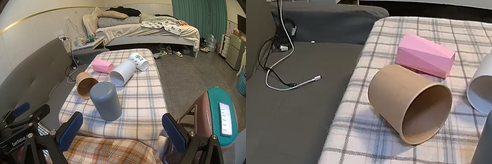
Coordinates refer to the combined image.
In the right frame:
Prompt: Can you estimate how wide the brown paper cup located at [410, 101] actually is in inches?
Response: 3.0 inches

Prompt: How long do you think the brown paper cup located at [410, 101] is in inches?
Response: 4.6 inches

